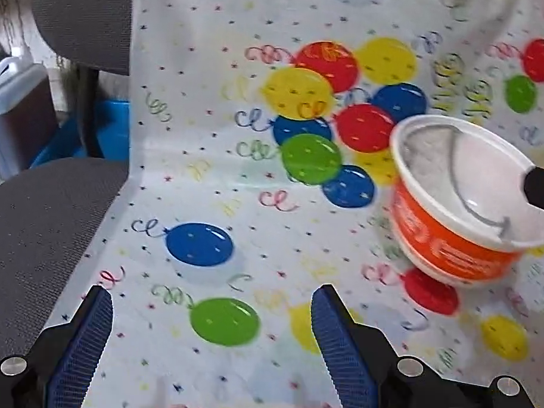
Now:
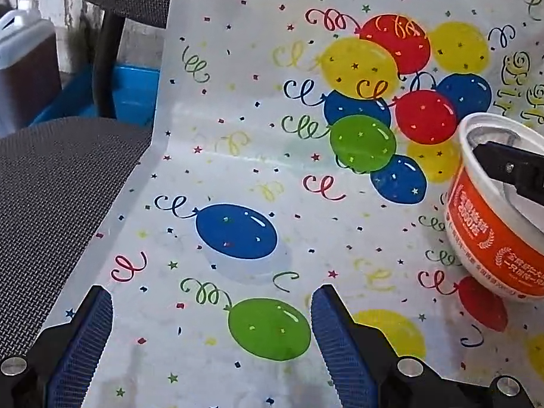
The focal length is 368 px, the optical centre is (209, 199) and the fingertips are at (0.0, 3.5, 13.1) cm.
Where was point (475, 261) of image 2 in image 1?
[416, 254]
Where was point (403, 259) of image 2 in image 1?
[349, 257]
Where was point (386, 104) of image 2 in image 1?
[326, 121]
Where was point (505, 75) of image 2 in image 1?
[437, 78]
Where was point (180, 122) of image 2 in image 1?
[151, 157]
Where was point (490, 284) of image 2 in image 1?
[433, 273]
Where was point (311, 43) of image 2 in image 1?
[253, 77]
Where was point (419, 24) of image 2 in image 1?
[345, 46]
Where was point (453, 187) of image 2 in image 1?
[393, 189]
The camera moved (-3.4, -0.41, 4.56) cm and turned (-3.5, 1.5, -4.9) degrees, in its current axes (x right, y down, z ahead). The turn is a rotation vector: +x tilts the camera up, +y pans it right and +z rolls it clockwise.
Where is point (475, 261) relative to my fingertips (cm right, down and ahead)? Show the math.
Same point in image 1: (416, 254)
Lens distortion: too large to triangulate
Depth ≈ 18.5 cm
Right of the camera ≈ 16.8 cm
Down from the camera ≈ 3.9 cm
From the fingertips = (right, down, depth) − fingertips = (16.8, 3.9, 18.5) − (0.0, 3.5, 13.1) = (16.8, 0.4, 5.4) cm
Is that point where the fingertips would close? no
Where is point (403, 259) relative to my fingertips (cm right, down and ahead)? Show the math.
Same point in image 1: (349, 257)
Lens distortion: too large to triangulate
Depth ≈ 21.5 cm
Right of the camera ≈ 12.7 cm
Down from the camera ≈ 3.9 cm
From the fingertips = (right, down, depth) − fingertips = (12.7, 3.9, 21.5) − (0.0, 3.5, 13.1) = (12.7, 0.4, 8.4) cm
Is that point where the fingertips would close? no
